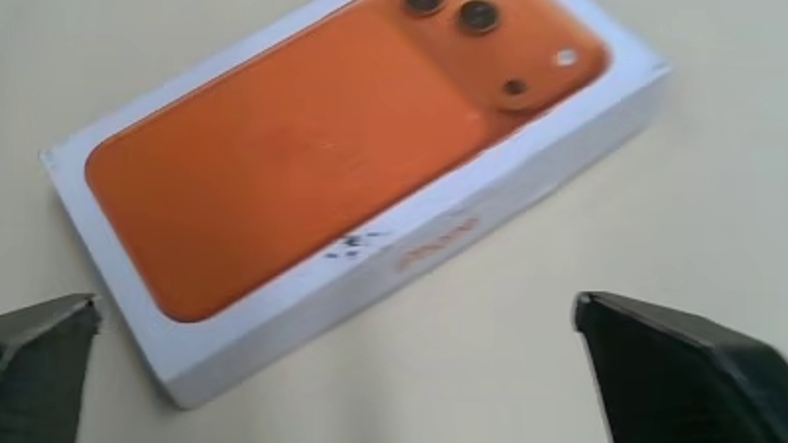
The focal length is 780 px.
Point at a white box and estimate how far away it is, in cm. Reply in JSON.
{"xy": [197, 361], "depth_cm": 19.3}
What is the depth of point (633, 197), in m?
0.223
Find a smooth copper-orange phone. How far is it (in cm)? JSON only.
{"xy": [294, 146], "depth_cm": 21.8}
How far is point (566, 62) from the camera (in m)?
0.219
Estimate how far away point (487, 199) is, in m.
0.210
